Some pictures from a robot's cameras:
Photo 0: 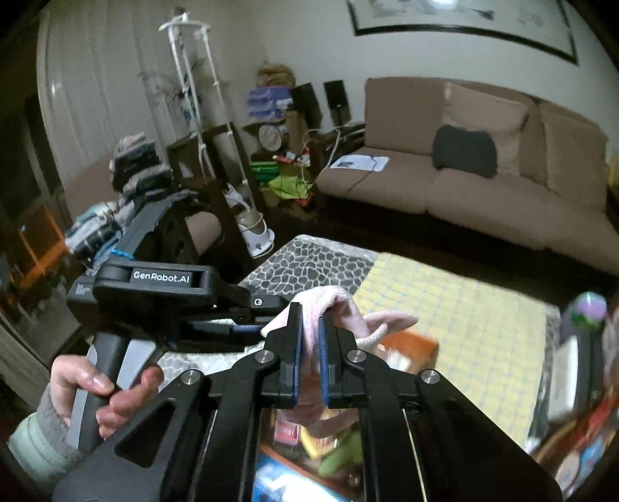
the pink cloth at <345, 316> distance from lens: 13.0 cm.
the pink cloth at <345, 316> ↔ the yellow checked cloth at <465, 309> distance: 51.6 cm.
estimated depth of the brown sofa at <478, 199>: 84.9 cm.
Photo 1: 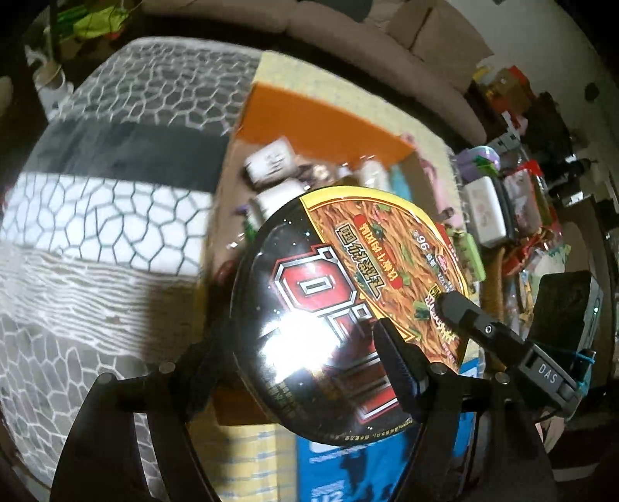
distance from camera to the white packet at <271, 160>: 23.2 cm.
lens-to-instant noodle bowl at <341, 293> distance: 12.6 cm.
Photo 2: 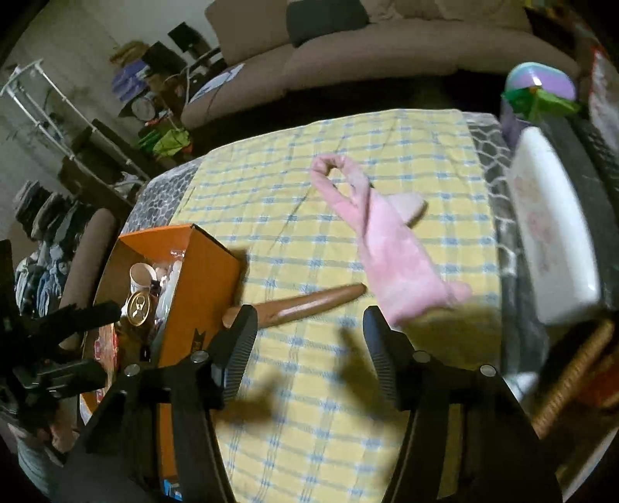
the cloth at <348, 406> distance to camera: 17.9 cm.
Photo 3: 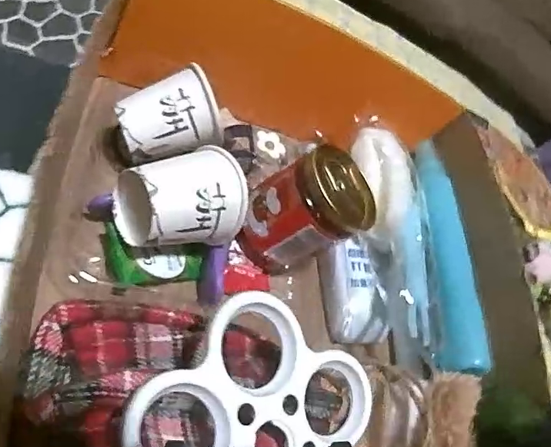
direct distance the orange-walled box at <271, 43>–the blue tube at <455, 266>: 17.2 cm.
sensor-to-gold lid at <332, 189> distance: 23.3 cm.
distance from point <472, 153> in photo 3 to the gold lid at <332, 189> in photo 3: 13.8 cm.
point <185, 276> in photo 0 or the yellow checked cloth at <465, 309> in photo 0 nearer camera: Point <185, 276> in photo 0.
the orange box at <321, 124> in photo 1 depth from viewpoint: 25.4 cm.
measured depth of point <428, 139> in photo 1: 51.0 cm.
